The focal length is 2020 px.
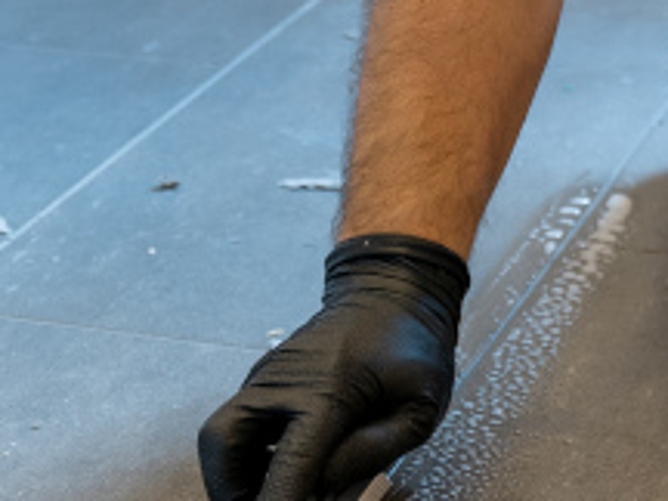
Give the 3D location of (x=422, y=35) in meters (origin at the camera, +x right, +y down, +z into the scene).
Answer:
(0.06, -0.15, 1.40)

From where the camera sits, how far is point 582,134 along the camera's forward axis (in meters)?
1.87

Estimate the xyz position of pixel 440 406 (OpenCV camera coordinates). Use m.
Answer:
(0.07, 0.10, 1.30)

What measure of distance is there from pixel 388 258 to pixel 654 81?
2.39ft

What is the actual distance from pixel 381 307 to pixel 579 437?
6.7 inches

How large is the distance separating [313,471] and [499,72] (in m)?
0.35

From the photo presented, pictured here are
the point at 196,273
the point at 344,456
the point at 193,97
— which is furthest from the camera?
the point at 193,97

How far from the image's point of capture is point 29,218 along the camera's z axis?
68.2 inches

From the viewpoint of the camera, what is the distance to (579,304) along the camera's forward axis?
60.5 inches

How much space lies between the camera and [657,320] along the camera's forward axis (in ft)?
4.95

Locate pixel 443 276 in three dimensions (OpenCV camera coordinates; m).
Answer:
(0.07, 0.02, 1.35)

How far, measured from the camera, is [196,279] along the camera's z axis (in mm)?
1612

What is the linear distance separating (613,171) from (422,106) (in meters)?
0.44

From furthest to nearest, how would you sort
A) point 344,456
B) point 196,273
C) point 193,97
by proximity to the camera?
1. point 193,97
2. point 196,273
3. point 344,456

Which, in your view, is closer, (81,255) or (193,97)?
(81,255)

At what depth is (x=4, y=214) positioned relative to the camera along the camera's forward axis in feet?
5.70

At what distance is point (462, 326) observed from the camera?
1.52 m

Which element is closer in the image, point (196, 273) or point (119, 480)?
point (119, 480)

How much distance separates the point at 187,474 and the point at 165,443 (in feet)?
0.15

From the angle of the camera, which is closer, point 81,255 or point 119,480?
point 119,480

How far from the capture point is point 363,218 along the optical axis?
4.49 feet

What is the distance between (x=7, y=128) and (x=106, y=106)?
0.10 metres

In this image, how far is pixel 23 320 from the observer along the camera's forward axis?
1.56 meters
